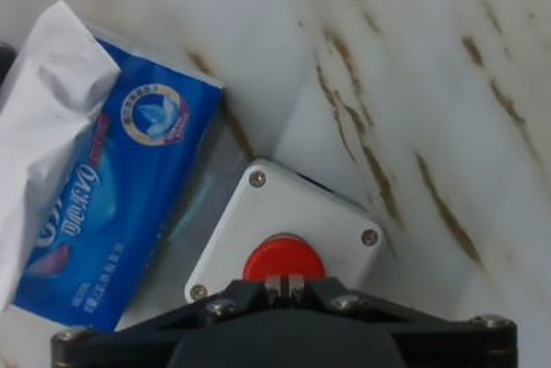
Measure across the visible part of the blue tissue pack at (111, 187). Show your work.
Actual size ≈ 13.6 cm
Edge pixels: (58, 321), (161, 65)
Size in the image = √((161 - 58)² + (321 - 65)²) = 276 px
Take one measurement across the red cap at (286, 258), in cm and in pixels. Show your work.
Actual size ≈ 2.9 cm
Edge pixels: (249, 258), (319, 258)
Size in the image = 319 - 249 = 70 px
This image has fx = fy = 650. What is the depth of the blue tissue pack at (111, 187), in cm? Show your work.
Depth = focal length · actual size / size in the image = 650 · 13.6 / 276 = 32.0 cm
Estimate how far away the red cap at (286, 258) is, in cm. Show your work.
Depth = focal length · actual size / size in the image = 650 · 2.9 / 70 = 26.9 cm
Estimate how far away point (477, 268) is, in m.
0.372
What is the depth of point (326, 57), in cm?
36.9
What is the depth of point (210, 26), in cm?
36.7
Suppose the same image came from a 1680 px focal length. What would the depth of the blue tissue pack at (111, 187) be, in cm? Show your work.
Depth = focal length · actual size / size in the image = 1680 · 13.6 / 276 = 82.8 cm
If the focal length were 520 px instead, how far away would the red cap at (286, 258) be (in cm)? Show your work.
Depth = focal length · actual size / size in the image = 520 · 2.9 / 70 = 21.5 cm
